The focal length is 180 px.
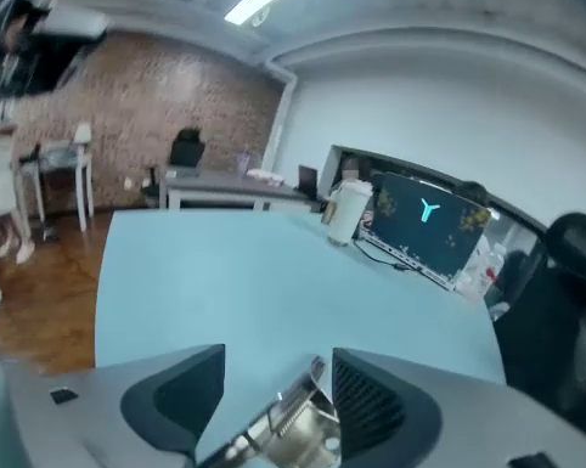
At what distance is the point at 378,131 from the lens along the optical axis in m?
1.830

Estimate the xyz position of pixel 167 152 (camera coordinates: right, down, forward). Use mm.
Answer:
(-1590, -1087, 1993)

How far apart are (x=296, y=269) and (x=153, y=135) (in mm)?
2591

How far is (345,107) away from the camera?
202.6 cm

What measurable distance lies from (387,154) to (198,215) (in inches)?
78.91

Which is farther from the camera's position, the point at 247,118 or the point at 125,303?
the point at 247,118

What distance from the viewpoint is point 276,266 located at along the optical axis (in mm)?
341

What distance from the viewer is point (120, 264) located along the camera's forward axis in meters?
0.212

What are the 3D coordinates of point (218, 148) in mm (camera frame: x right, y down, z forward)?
(-1057, -1247, 2436)

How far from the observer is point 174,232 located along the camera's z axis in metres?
0.346

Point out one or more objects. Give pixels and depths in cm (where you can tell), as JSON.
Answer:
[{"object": "light blue table", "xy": [210, 272], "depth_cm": 26.9}, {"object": "handle", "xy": [300, 432]}]

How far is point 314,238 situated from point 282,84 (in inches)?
122.20

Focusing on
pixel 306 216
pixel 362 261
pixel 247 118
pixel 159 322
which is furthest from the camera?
pixel 247 118

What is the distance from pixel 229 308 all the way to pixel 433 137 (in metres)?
2.150

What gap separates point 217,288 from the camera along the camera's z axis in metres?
0.240

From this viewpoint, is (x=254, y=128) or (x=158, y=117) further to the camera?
(x=254, y=128)

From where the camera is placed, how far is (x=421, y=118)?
4.899ft

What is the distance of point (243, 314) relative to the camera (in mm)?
213
